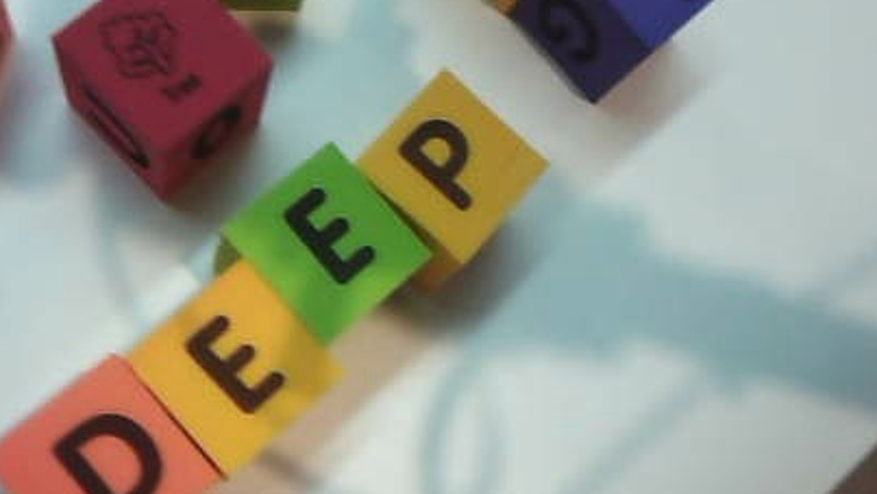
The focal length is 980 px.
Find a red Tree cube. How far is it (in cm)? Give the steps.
Position in the image: (164, 72)
Edge pixels: (98, 1), (227, 143)
Size in the image = √((227 − 98)² + (143 − 1)²) = 192 px
Actual size ≈ 6.3 cm
Depth = focal length × actual size ÷ size in the image = 980 × 6.3 ÷ 192 = 32.2 cm
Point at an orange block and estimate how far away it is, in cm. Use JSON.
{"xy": [103, 468], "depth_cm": 29.6}
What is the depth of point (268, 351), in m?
0.312
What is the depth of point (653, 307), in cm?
39.8
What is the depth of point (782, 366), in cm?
40.5
